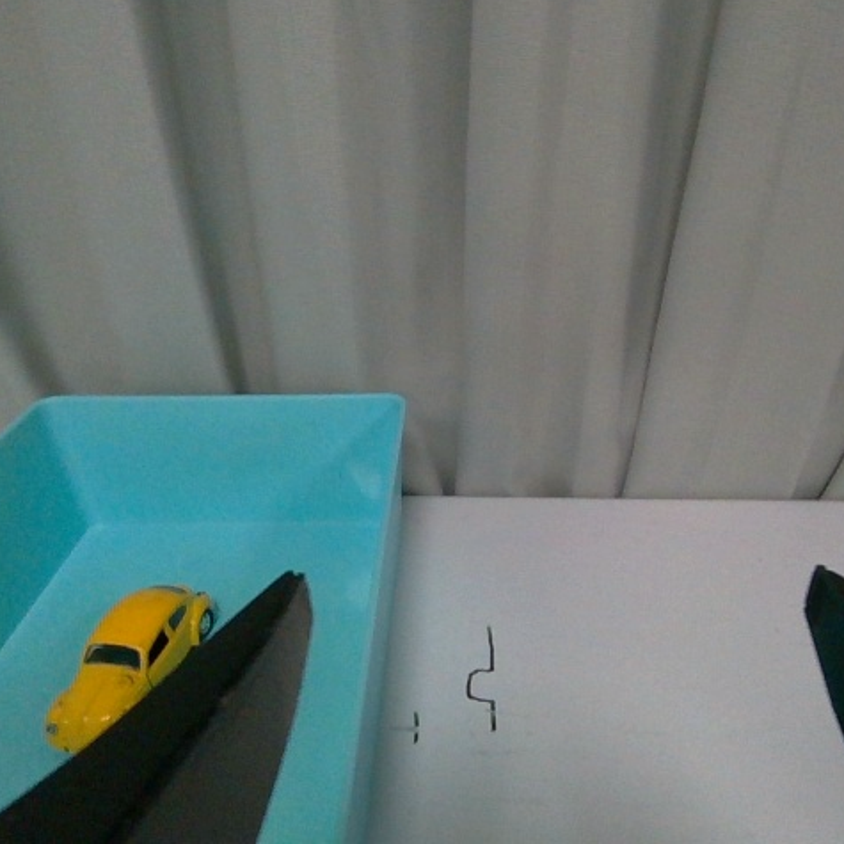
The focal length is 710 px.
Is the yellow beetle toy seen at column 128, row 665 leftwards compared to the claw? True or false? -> True
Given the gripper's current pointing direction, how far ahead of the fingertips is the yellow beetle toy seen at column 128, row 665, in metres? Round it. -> 0.17 metres
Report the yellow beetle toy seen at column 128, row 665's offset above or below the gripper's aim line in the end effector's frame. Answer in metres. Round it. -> Down by 0.21 metres
